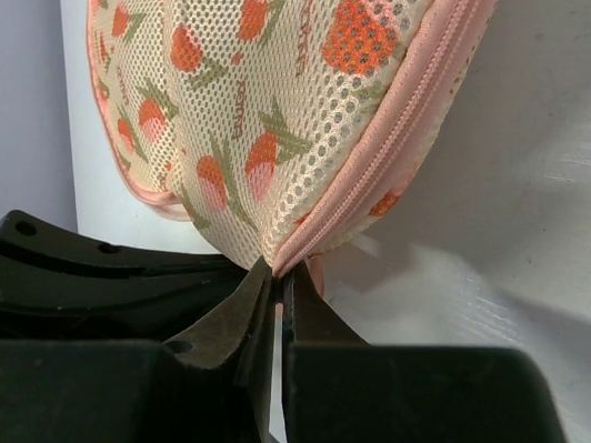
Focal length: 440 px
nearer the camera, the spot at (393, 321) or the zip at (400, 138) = the zip at (400, 138)
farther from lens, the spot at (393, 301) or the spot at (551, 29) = the spot at (393, 301)
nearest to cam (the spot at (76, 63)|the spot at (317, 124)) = the spot at (317, 124)
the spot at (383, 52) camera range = 102 millimetres
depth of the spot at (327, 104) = 113 millimetres
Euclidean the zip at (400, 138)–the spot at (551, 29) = 61 millimetres
